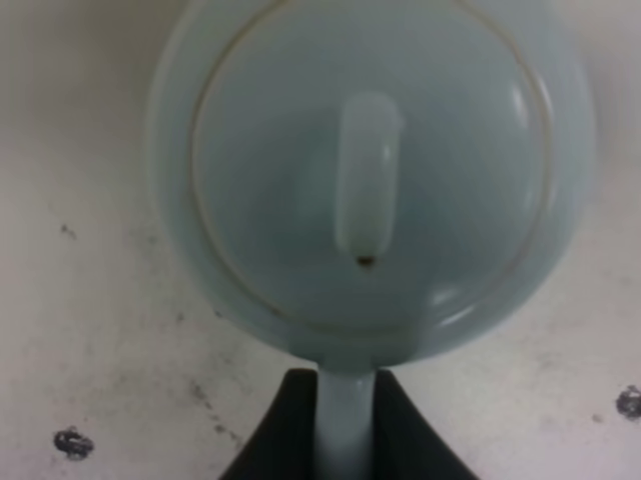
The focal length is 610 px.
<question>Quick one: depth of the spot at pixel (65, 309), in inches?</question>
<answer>6.7 inches</answer>
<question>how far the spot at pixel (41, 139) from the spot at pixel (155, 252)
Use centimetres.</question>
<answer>4.1 centimetres</answer>
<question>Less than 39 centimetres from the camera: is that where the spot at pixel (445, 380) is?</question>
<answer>yep</answer>
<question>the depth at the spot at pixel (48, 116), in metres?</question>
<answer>0.159 metres</answer>
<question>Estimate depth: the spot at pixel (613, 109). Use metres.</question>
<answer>0.149 metres</answer>
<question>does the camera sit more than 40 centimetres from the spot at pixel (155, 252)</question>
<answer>nope</answer>
